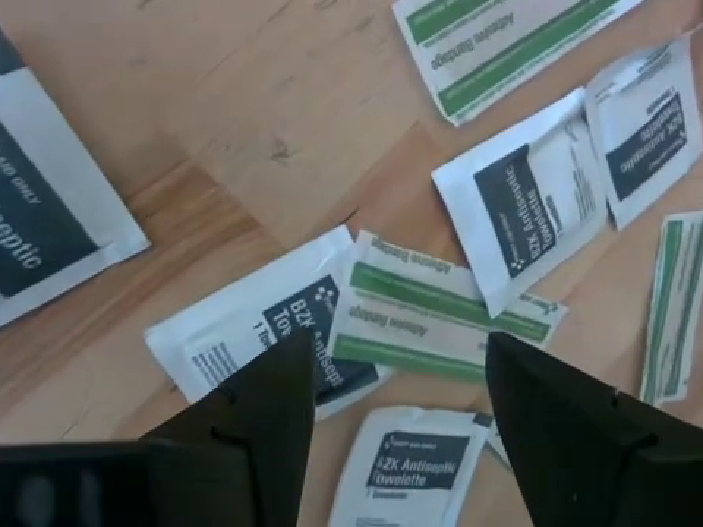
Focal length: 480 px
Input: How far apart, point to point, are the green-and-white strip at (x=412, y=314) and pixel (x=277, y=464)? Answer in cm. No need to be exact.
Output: 7 centimetres
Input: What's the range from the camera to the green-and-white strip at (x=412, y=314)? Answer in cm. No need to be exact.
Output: 14 centimetres
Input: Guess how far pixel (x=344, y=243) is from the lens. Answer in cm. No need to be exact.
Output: 12 centimetres
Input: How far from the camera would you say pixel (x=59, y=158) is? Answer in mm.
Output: 95 millimetres
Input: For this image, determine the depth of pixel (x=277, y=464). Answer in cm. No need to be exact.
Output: 7 centimetres
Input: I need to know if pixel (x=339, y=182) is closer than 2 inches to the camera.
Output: No
